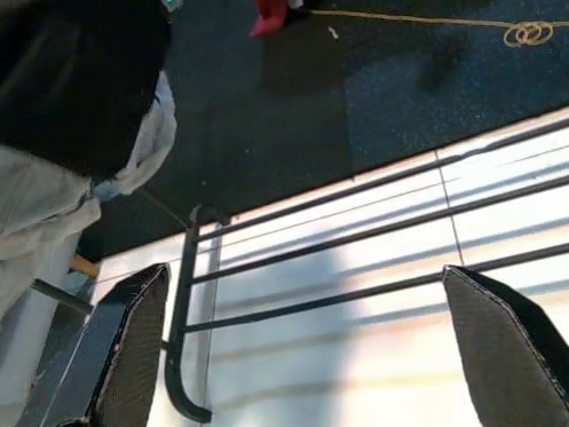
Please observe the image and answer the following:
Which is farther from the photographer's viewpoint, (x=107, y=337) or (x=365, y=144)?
(x=365, y=144)

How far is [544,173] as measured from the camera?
806mm

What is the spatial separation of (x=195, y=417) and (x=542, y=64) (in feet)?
3.062

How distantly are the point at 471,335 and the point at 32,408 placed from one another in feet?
0.286

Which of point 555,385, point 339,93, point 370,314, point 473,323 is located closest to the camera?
point 555,385

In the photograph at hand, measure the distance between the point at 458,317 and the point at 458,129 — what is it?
34.87 inches

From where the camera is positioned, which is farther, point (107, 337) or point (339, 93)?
point (339, 93)

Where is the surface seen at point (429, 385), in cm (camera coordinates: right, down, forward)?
(22.3, 26.5, 71.8)

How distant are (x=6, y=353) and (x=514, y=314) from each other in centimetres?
106.9

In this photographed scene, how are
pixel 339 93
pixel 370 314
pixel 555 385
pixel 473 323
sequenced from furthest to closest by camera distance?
pixel 339 93, pixel 370 314, pixel 473 323, pixel 555 385

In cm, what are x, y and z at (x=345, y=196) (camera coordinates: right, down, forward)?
(12.4, -3.5, 96.1)

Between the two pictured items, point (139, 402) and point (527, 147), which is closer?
point (139, 402)

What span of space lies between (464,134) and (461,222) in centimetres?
19.3

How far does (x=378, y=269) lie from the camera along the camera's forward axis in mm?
845

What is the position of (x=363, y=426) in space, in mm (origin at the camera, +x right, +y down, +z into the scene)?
(124, 337, 732)

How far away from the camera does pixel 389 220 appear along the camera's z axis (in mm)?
890

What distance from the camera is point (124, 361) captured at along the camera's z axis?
0.077m

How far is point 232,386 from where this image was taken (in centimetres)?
85.8

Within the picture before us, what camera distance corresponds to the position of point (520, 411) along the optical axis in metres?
0.082

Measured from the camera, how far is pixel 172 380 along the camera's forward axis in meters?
0.784

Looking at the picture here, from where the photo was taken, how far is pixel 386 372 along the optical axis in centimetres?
75.5

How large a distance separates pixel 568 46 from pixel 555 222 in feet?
1.291

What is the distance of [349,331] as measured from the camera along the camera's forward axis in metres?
0.813
